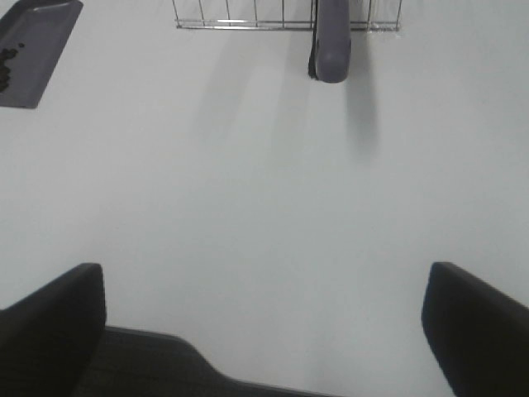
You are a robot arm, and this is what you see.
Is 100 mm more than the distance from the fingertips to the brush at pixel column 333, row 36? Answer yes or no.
No.

